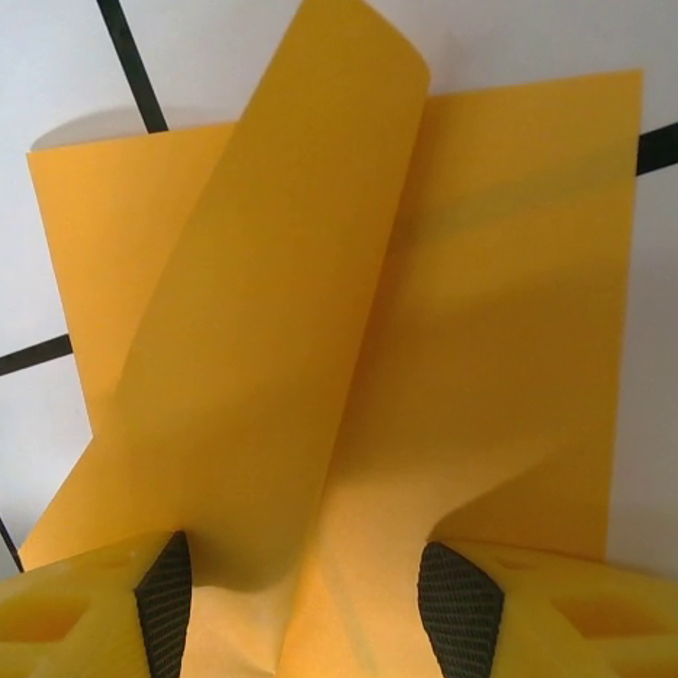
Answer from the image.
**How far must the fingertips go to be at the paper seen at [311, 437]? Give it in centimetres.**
~2.1 cm.

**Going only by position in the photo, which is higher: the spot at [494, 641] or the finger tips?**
The finger tips.

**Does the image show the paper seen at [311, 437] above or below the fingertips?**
Above.

